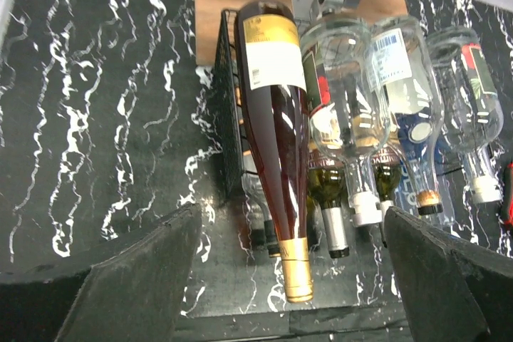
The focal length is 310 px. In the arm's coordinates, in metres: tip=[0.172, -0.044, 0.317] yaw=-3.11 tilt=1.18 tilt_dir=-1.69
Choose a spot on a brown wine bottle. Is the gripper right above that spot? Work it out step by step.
Brown wine bottle: pixel (267, 44)
Going straight down, the gripper lands at: (217, 243)
Offset right in the image ~ 0.017 m
Offset up in the image ~ 0.198 m
Image right, in the arm's axes = (cos(yaw), sin(yaw)) = (cos(-3.11), sin(-3.11)) = (-1.000, -0.032)
Image up, in the arm's axes = (-sin(yaw), cos(yaw)) = (0.032, -1.000)
Move = offset right * image right + offset up * image up = 0.017 * (-1.000, -0.032) + 0.198 * (0.032, -1.000) = (-0.011, -0.199) m
Goal = tip + move = (0.172, -0.044) + (-0.011, -0.199) = (0.161, -0.243) m
Distance to move = sqrt((-0.011)**2 + (-0.199)**2) = 0.199 m
Lined up (within 0.02 m)? 0.199 >= 0.02, so no
